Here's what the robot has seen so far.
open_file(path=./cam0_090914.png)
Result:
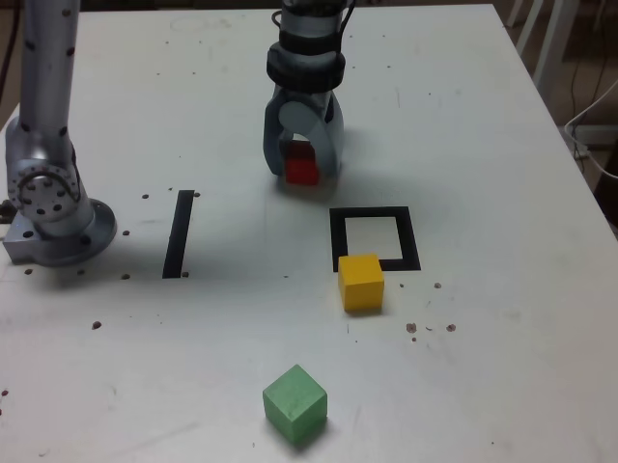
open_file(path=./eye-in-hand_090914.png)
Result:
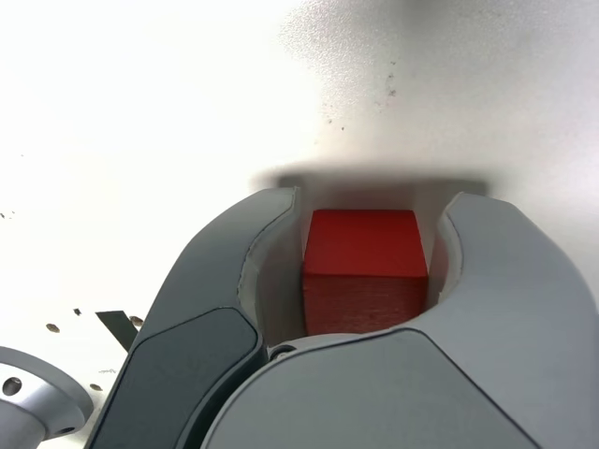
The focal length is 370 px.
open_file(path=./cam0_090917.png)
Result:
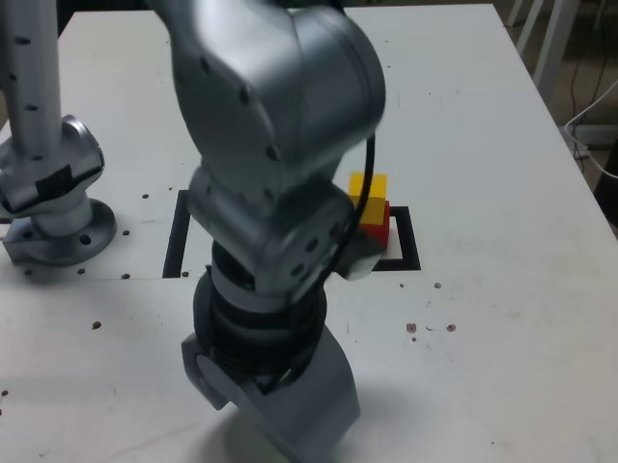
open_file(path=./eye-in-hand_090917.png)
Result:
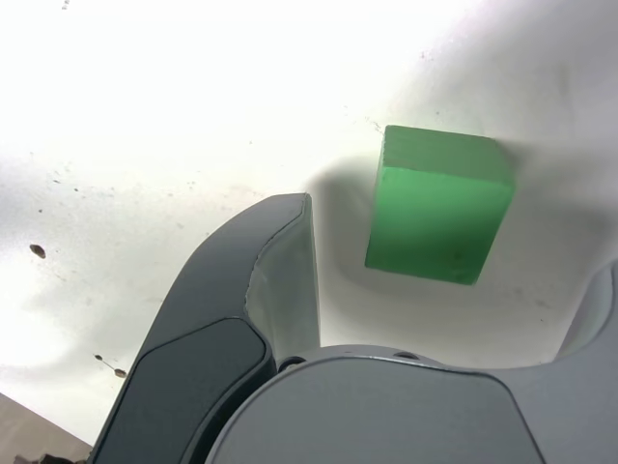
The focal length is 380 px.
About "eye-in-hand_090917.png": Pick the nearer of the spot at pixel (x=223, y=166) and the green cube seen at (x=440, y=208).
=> the green cube seen at (x=440, y=208)
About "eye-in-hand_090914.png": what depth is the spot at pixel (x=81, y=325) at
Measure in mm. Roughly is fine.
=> 225 mm
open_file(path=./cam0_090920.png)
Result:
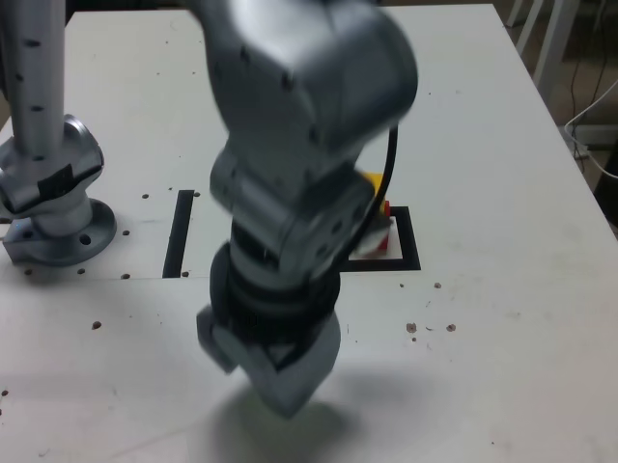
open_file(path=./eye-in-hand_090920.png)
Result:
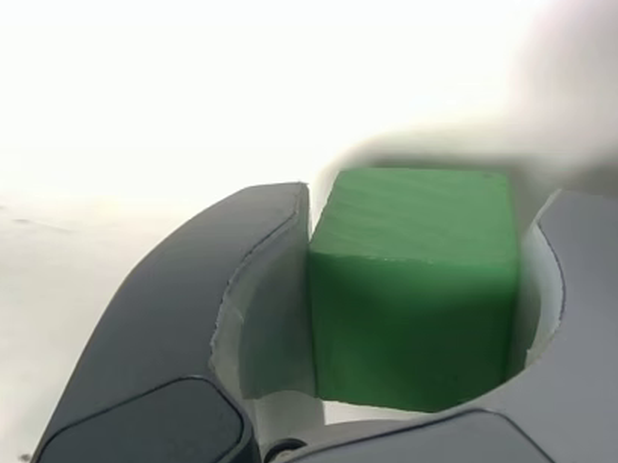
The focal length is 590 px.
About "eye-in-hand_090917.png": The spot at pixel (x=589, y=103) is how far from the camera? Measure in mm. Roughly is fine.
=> 127 mm
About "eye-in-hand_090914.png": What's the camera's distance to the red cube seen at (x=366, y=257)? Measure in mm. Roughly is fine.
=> 120 mm
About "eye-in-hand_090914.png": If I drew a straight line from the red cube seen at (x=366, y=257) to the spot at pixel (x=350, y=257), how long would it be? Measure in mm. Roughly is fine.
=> 5 mm
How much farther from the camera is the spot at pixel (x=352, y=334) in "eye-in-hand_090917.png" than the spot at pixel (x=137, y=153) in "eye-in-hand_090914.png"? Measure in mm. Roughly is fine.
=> 66 mm
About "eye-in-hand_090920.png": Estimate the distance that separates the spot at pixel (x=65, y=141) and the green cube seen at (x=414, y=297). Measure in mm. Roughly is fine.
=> 137 mm
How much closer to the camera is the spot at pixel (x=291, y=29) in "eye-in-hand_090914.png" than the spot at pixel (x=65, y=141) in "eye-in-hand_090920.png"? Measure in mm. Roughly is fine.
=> 80 mm
